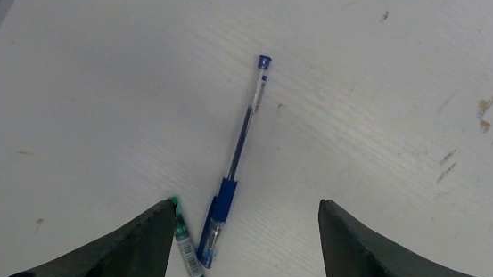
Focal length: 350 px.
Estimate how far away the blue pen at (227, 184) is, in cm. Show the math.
Physical size: about 14.7 cm
Edges: (202, 262), (269, 57)
Size in pixels = sqrt((269 - 202)^2 + (262 - 57)^2) = 216 px
Depth = focal length * physical size / size in pixels = 350 * 14.7 / 216 = 23.8 cm
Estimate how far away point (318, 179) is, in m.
0.240
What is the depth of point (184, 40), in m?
0.223
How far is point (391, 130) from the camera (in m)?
0.236
